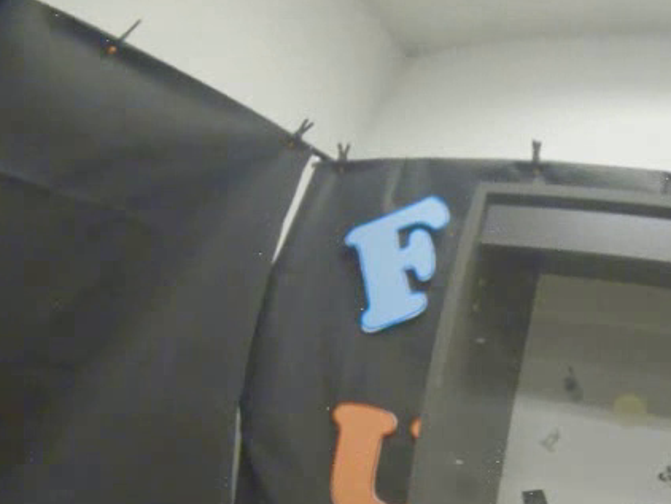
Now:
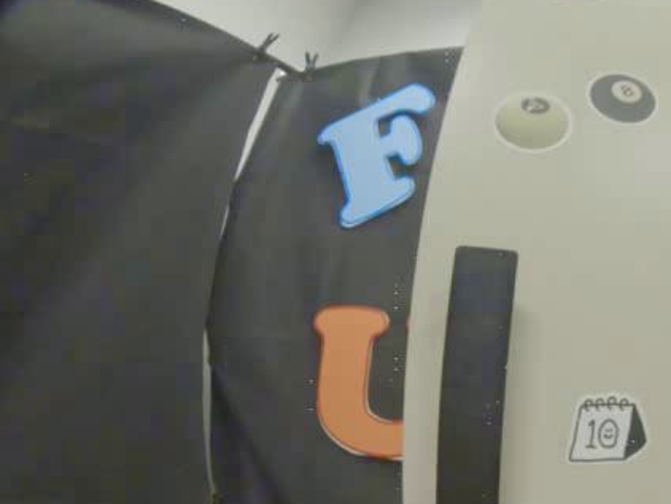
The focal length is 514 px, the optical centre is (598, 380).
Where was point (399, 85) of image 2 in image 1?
[420, 194]
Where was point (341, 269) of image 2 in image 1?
[359, 370]
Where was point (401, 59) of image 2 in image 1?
[423, 164]
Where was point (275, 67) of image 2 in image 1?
[310, 154]
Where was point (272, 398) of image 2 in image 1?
[293, 472]
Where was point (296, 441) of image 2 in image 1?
out of view
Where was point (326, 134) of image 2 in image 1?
[352, 236]
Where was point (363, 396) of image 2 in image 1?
[371, 484]
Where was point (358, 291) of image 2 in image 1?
[373, 392]
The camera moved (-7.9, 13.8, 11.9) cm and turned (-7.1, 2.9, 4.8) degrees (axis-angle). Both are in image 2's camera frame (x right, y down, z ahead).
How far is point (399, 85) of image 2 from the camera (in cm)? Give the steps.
In image 1: (420, 194)
Lens distortion: too large to triangulate
Depth by eye ~ 88.6 cm
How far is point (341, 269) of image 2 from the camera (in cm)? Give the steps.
In image 1: (359, 370)
Lens distortion: too large to triangulate
Depth by eye ~ 88.4 cm
